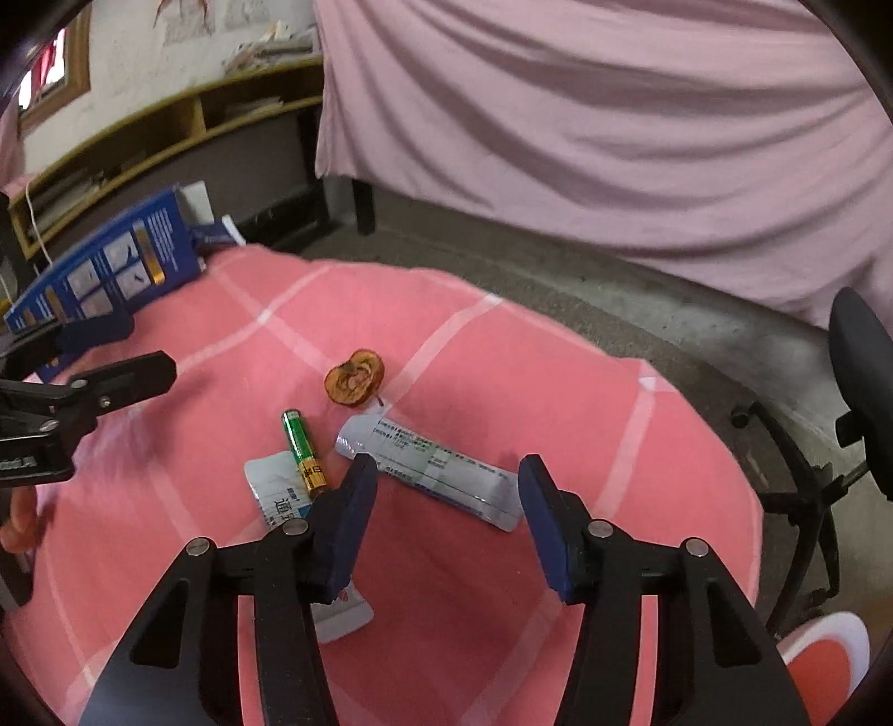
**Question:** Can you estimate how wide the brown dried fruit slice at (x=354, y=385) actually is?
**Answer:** 3.0 cm

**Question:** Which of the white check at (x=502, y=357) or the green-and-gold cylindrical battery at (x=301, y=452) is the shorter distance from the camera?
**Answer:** the green-and-gold cylindrical battery

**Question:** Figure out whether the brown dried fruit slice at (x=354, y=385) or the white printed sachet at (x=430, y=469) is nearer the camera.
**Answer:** the white printed sachet

